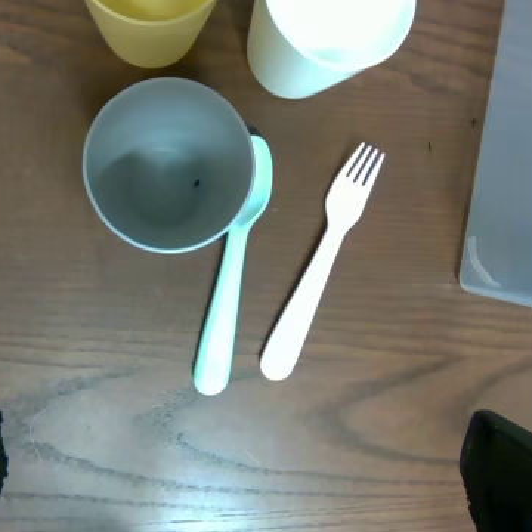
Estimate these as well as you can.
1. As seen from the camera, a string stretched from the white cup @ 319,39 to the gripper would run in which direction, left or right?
Left.
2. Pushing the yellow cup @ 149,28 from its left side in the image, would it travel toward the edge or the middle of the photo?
The middle.
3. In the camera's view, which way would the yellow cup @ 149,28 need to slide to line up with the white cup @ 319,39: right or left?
Right.
